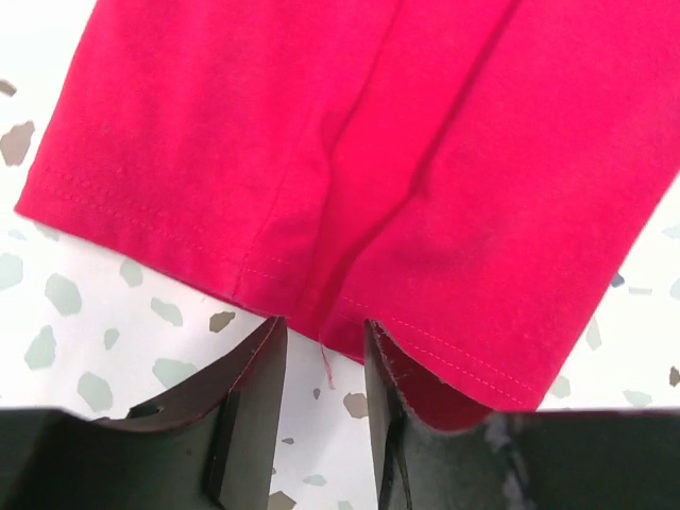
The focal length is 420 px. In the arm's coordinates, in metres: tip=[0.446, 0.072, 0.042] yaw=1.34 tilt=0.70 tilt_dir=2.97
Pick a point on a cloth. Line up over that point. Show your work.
Cloth: at (442, 170)
Spot straight below the gripper: (329, 308)
Offset right in the picture ≈ 0.045 m
Offset up in the picture ≈ 0.057 m
Picture right, in the arm's axes = (cos(yaw), sin(yaw)) = (cos(1.34), sin(1.34)) = (0.229, 0.973)
Picture up, in the arm's axes = (-sin(yaw), cos(yaw)) = (-0.973, 0.229)
Move = offset right · picture right + offset up · picture up = 0.045 · (0.229, 0.973) + 0.057 · (-0.973, 0.229) = (-0.045, 0.057) m
Target = tip + move = (0.446, 0.072) + (-0.045, 0.057) = (0.401, 0.129) m
Length of the move = √((-0.045)² + 0.057²) = 0.073 m
Lined up already (within 0.02 m)? 0.073 ≥ 0.02, so no
